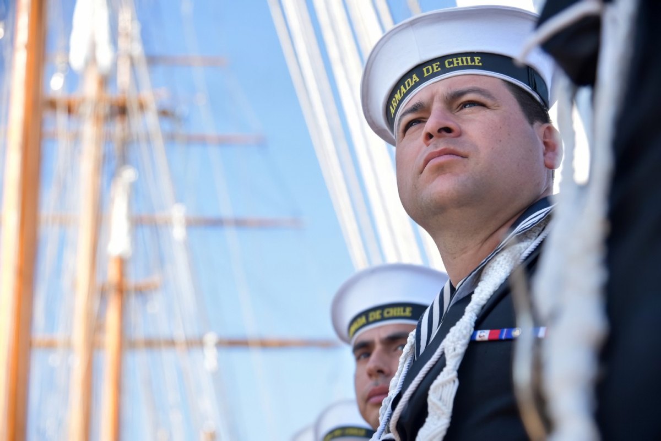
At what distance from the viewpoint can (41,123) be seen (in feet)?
14.9

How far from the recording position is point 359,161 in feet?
15.9

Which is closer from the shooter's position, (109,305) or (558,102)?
(558,102)

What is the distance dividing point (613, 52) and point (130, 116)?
13052mm

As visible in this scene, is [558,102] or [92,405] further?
[92,405]

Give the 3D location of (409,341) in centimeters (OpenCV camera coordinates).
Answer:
(17, 26, 165)

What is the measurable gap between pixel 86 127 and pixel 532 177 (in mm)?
8894

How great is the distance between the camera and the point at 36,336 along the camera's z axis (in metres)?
7.03

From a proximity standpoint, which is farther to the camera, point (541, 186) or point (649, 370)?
point (541, 186)

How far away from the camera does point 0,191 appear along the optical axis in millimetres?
6676

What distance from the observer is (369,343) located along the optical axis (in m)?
3.23

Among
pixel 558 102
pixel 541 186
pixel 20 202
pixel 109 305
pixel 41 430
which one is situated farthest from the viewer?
pixel 109 305

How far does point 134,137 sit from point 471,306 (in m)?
12.2

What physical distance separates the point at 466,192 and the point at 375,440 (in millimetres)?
497

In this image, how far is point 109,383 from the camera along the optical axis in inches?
524

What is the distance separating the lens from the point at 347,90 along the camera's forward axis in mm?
5133

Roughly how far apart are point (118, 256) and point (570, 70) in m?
13.7

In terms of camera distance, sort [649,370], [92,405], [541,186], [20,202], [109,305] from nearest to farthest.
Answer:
[649,370]
[541,186]
[20,202]
[92,405]
[109,305]

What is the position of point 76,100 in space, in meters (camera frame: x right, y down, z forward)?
(-4.08, -1.93, 12.52)

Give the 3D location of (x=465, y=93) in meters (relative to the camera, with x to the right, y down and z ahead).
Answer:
(0.28, -0.27, 1.64)

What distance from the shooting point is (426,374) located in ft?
4.15

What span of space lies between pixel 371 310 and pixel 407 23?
1.74 m

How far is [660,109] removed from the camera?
61cm
